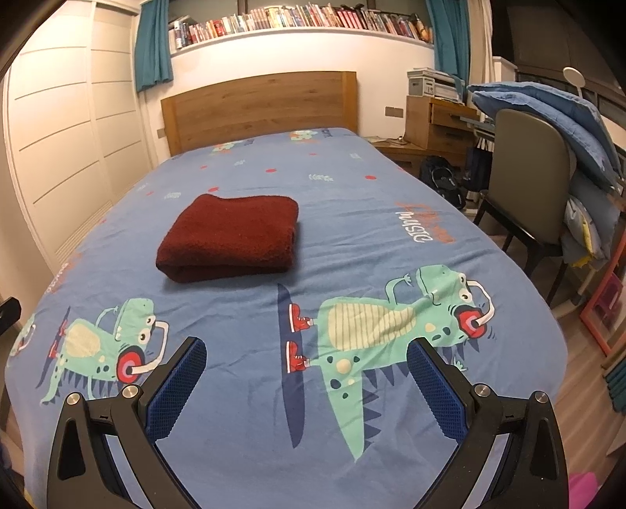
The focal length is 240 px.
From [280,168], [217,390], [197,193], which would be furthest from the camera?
[280,168]

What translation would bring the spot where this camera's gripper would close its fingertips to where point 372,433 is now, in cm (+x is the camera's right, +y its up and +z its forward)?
(7.0, -15.2, 9.2)

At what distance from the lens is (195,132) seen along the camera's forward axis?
1.61 m

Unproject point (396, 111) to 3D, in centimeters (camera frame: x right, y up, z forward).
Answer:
(74.0, 132.6, 166.6)

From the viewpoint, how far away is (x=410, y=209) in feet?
2.00

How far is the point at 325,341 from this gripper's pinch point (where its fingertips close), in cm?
20.1

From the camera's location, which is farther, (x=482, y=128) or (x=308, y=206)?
(x=482, y=128)

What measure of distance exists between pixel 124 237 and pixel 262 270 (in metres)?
0.54

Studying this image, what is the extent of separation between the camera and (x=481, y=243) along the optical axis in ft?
1.56

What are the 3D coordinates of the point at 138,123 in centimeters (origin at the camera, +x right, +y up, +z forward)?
(-146.7, 122.4, 141.6)

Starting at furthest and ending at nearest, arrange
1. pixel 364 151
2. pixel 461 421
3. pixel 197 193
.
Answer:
pixel 364 151 → pixel 197 193 → pixel 461 421

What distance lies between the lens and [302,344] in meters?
0.32

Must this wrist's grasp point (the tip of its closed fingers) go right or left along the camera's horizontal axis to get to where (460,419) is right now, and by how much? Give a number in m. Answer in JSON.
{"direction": "right", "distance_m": 0.048}

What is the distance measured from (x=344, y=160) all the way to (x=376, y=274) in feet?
2.56

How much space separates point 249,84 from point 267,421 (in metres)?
2.03

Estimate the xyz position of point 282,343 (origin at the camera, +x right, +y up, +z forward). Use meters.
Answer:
(-0.037, -0.105, 0.318)

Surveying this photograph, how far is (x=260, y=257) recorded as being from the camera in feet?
1.21

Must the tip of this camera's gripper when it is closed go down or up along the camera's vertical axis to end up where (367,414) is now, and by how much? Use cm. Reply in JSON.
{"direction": "down", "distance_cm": 13.6}

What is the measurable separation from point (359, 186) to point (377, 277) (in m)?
0.44

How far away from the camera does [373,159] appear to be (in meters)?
1.03

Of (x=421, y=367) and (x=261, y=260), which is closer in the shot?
(x=421, y=367)

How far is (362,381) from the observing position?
0.896ft

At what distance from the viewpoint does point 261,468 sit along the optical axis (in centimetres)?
19.4

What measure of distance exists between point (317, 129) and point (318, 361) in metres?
1.84

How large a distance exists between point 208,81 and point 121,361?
6.705 ft

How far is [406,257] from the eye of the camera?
43.9cm

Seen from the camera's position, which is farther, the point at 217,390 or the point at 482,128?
the point at 482,128
